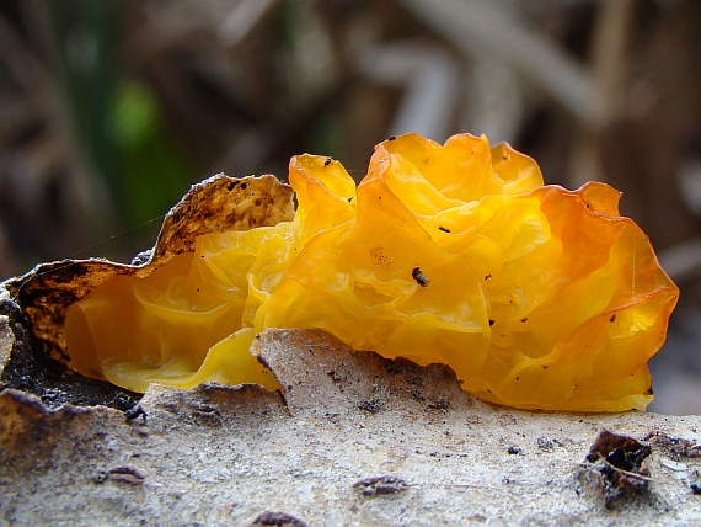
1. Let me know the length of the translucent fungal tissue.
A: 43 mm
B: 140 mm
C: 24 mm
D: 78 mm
A
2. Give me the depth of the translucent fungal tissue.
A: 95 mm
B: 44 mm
A
